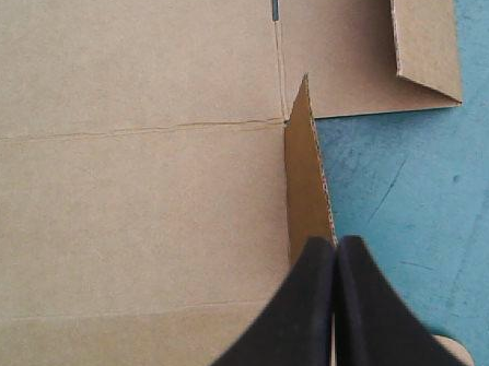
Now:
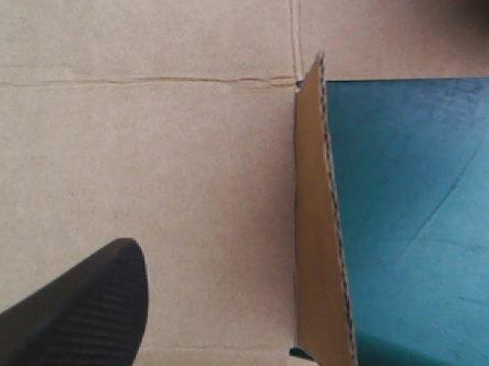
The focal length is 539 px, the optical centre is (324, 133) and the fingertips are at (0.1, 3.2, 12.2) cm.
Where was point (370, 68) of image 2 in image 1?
[332, 108]
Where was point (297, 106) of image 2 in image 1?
[286, 135]
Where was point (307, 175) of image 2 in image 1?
[296, 162]
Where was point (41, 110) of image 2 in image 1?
[108, 149]
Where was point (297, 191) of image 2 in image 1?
[287, 189]
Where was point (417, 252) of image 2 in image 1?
[371, 232]
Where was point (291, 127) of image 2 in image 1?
[282, 149]
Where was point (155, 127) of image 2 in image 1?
[190, 155]
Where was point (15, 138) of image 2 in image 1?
[89, 169]
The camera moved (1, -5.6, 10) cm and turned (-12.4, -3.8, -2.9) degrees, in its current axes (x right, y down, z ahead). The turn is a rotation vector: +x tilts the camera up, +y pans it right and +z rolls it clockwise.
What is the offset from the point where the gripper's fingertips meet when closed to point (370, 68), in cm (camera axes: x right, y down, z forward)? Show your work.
Match in image 1: (332, 108)
Lens distortion: small
Corrected for the turn = (332, 108) rotated by (12.4, 3.8, 2.9) degrees = (373, -11)
Parallax in y = -11 − 68 = -79 px
Pixels from centre = -11 − 133 = -144 px
Depth = (focal length × move down − pixels from centre × move ahead) / parallax = (539 × (-5.6) − (-144) × 10) / (-79) = (-3018.4 − (-1440)) / (-79) = -1578.4 / (-79) = 20.0 cm
Right of the camera = (x − centre x) × depth / focal length = (370 − 324) × 20.0 / 539 = 1.7 cm
Down from the camera = (y − centre y) × depth / focal length = (68 − 133) × 20.0 / 539 = -2.4 cm
Offset = (right, down, depth) − fingertips = (1.7, -2.4, 20.0) − (0.1, 3.2, 12.2) = (1.6, -5.6, 7.8) cm
Would closing now pinch that exact spot? no
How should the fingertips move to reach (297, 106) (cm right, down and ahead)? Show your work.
Match in image 1: (286, 135)
Lens distortion: small
Corrected for the turn = (286, 135) rotated by (12.4, 3.8, 2.9) degrees = (324, 16)
Parallax in y = 16 − 106 = -90 px
Pixels from centre = 16 − 133 = -117 px
Depth = (focal length × move down − pixels from centre × move ahead) / parallax = (539 × (-5.6) − (-117) × 10) / (-90) = (-3018.4 − (-1170)) / (-90) = -1848.4 / (-90) = 20.5 cm
Right of the camera = (x − centre x) × depth / focal length = (297 − 324) × 20.5 / 539 = -1.0 cm
Down from the camera = (y − centre y) × depth / focal length = (106 − 133) × 20.5 / 539 = -1.0 cm
Offset = (right, down, depth) − fingertips = (-1.0, -1.0, 20.5) − (0.1, 3.2, 12.2) = (-1.1, -4.2, 8.3) cm
Would closing now pinch that exact spot? no
